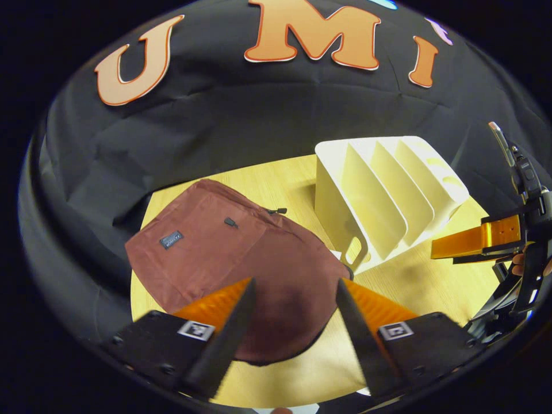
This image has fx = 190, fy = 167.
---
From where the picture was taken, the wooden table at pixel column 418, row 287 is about 295 mm away.
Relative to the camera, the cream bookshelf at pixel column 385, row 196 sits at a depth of 300 mm.
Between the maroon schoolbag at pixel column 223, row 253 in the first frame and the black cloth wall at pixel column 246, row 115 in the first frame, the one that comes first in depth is the maroon schoolbag.
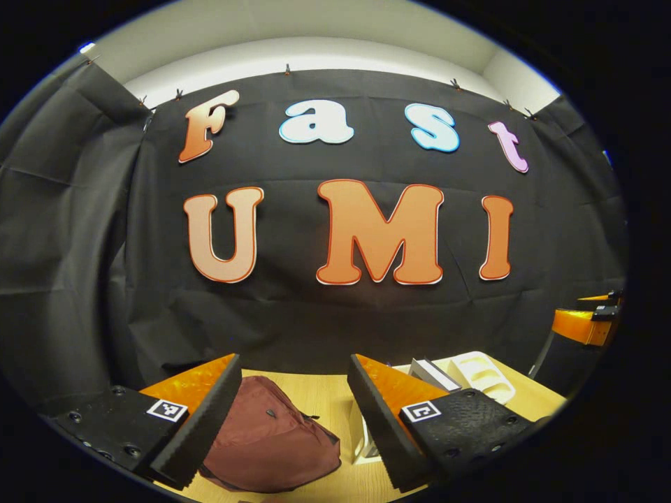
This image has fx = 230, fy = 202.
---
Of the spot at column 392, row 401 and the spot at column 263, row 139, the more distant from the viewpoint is the spot at column 263, row 139.
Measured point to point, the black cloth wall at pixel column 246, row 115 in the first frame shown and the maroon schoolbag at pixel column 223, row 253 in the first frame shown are 402 mm apart.
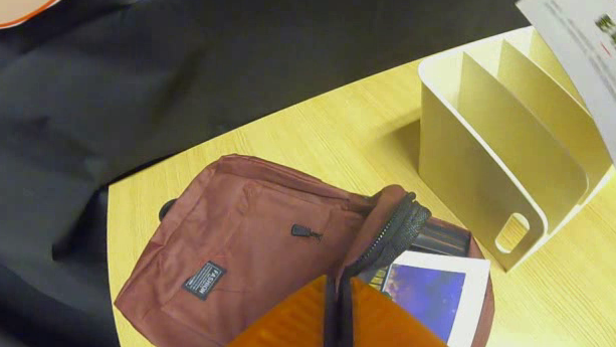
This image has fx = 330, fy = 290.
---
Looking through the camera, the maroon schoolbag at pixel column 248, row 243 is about 361 mm away.
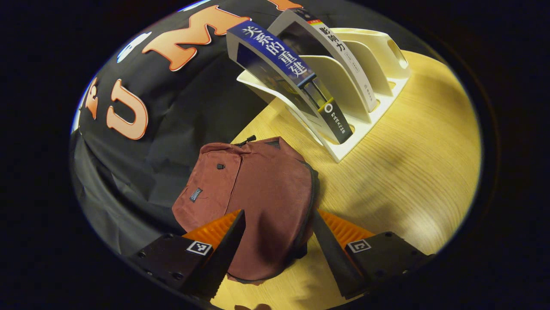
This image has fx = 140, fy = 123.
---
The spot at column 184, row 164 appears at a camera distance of 575 mm.
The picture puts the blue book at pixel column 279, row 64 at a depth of 115 mm.
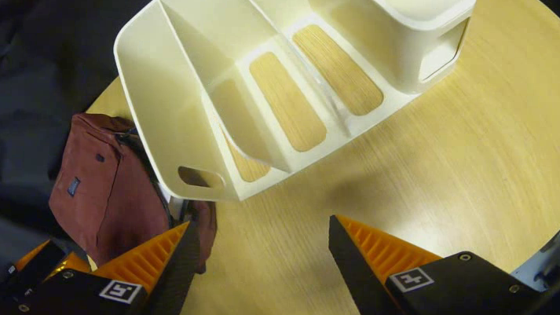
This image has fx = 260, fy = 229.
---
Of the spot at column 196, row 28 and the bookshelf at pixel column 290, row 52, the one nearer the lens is the spot at column 196, row 28.
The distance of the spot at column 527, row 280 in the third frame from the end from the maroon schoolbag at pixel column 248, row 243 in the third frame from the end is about 366 mm.
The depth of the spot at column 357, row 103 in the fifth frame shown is 305 mm.
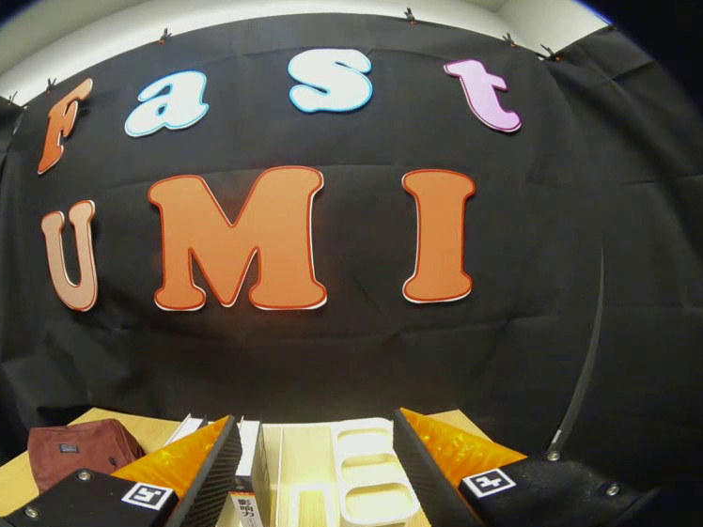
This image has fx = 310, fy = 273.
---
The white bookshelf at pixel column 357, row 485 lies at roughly 308 mm from the camera.
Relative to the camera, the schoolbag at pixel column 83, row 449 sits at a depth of 296 mm.
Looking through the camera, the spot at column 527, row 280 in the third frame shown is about 335 mm away.
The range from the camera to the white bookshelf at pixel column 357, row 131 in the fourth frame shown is 195 mm.
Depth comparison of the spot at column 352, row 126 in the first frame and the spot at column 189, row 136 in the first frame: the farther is the spot at column 352, row 126 in the first frame.
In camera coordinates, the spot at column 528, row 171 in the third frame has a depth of 356 mm.
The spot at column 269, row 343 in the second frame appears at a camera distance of 645 mm.
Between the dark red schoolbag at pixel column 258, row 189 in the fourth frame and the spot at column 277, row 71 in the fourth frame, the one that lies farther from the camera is the dark red schoolbag at pixel column 258, row 189 in the fourth frame.
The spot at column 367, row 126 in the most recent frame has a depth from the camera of 579 mm.
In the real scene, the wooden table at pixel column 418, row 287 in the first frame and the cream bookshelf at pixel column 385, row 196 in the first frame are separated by 272 mm, point to point.
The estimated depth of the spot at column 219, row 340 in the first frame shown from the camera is 61 mm.
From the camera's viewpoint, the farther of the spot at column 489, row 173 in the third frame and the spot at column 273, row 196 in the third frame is the spot at column 273, row 196 in the third frame.
